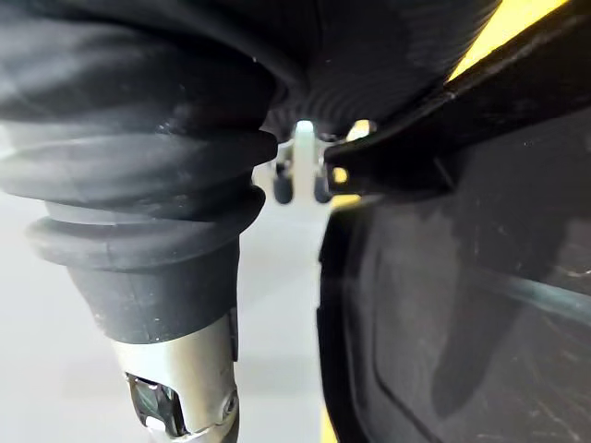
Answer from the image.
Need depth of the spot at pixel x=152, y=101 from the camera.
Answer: 41 mm.
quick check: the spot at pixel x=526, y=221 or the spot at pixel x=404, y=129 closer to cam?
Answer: The spot at pixel x=404, y=129.
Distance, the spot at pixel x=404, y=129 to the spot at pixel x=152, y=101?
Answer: 89 mm.
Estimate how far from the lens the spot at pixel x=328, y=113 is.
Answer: 86 mm.
